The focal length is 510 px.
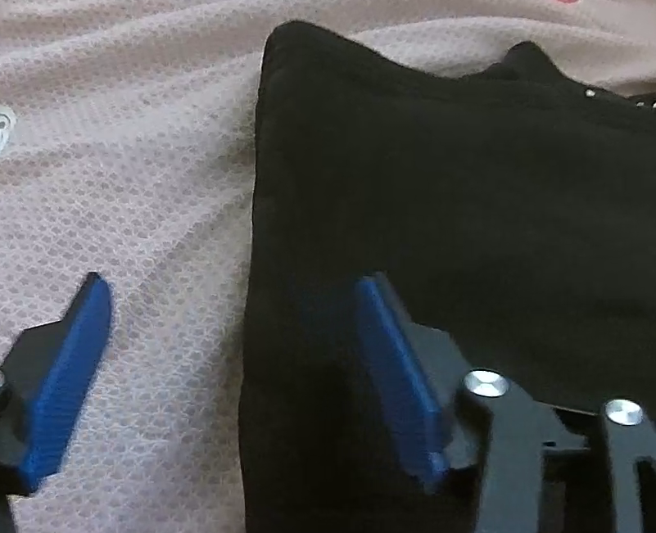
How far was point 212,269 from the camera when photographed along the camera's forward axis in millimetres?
177

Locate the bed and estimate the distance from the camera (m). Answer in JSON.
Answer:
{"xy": [69, 50], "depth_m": 0.202}

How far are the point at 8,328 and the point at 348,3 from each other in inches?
8.98

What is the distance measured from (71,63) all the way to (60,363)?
0.182 m

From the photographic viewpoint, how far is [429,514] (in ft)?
0.374

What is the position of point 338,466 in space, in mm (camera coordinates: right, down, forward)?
(4, 51, 122)

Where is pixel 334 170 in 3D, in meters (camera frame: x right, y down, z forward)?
(0.003, -0.034, 0.176)

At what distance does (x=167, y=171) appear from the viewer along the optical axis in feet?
0.627

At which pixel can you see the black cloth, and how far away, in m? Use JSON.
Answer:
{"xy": [519, 230], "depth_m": 0.171}

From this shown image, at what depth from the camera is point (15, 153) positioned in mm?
179

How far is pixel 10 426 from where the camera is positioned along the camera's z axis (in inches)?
2.55

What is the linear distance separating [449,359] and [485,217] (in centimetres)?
9.2

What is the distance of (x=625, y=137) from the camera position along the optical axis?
0.772 feet

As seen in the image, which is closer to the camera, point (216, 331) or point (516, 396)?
point (516, 396)

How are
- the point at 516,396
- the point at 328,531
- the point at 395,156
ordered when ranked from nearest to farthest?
1. the point at 516,396
2. the point at 328,531
3. the point at 395,156

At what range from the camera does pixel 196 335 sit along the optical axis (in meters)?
0.164

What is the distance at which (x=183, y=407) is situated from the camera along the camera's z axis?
0.496ft

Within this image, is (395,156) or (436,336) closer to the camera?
(436,336)

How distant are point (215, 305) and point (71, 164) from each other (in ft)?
0.279
